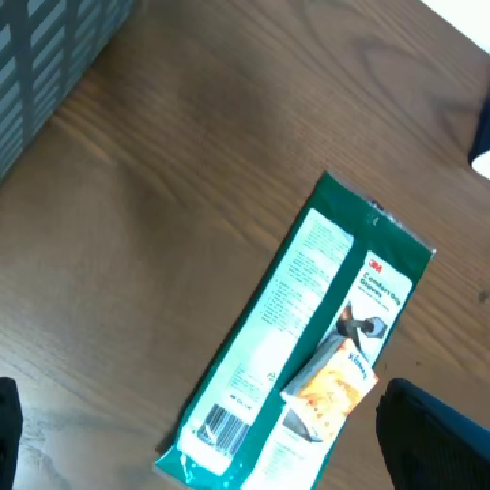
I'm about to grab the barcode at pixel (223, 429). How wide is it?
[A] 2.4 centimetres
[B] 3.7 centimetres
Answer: B
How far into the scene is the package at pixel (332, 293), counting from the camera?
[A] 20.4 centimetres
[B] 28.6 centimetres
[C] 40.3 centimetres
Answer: C
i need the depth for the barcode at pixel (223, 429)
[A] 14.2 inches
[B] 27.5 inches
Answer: A
